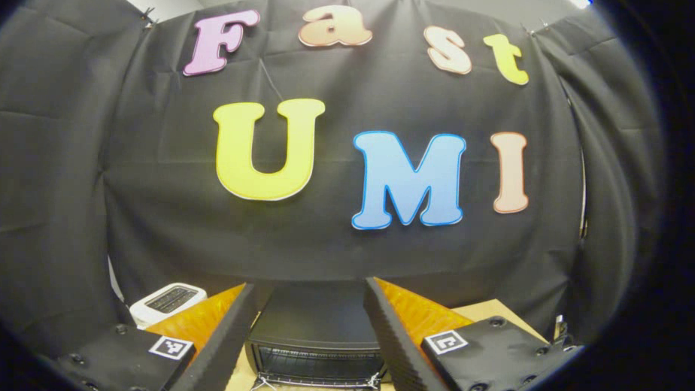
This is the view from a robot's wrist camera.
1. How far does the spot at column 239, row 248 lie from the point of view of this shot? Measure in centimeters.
Approx. 66.3cm
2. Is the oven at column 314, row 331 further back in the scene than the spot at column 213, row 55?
No
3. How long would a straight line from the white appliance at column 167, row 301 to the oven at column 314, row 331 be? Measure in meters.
Approx. 0.386m
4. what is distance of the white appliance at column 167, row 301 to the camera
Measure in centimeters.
Approx. 42.9cm
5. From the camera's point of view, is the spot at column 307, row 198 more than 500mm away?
Yes
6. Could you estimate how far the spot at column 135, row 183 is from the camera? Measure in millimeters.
Approx. 611mm
